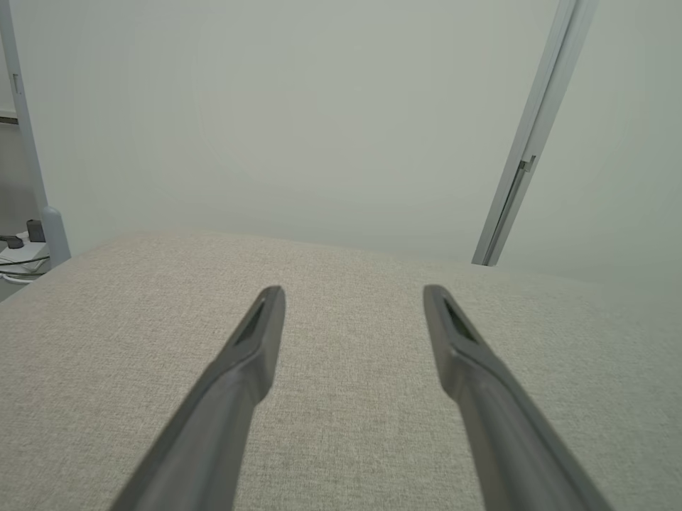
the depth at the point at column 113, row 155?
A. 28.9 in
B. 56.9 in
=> A. 28.9 in
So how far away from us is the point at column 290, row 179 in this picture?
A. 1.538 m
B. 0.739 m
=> B. 0.739 m
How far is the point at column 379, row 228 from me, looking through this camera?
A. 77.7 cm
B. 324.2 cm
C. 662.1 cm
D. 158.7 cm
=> A. 77.7 cm
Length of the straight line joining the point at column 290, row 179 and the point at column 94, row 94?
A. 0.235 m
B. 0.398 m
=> B. 0.398 m
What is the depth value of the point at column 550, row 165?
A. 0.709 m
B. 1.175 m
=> A. 0.709 m
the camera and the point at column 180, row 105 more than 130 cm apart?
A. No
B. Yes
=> A. No
